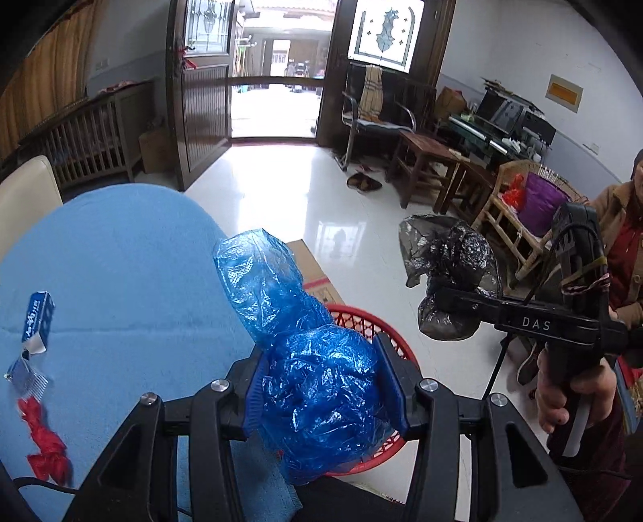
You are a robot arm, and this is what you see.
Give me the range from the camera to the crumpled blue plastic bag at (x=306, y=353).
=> approximately 3.9 inches
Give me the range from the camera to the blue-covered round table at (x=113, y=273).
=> approximately 11.2 inches
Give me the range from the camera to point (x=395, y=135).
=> approximately 65.1 inches
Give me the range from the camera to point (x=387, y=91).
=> approximately 70.1 inches
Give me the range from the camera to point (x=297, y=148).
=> approximately 87.4 inches
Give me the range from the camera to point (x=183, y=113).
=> approximately 46.0 inches
